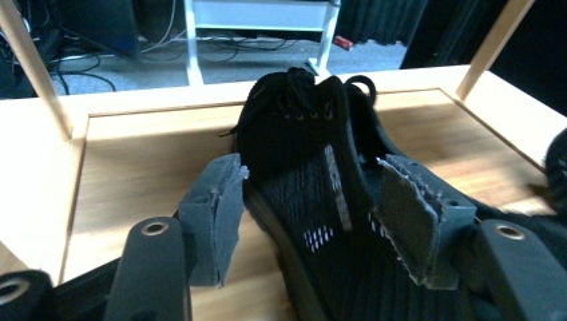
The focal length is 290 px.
Tell me the distance from the viewpoint to the spot at pixel x=211, y=32. Answer: 186 centimetres
How far is the spot at pixel x=4, y=162 from me, looking through this camera? Answer: 23 centimetres
Which of these two is further from the camera: the spot at pixel x=125, y=74, the spot at pixel x=456, y=26? Answer: the spot at pixel x=125, y=74
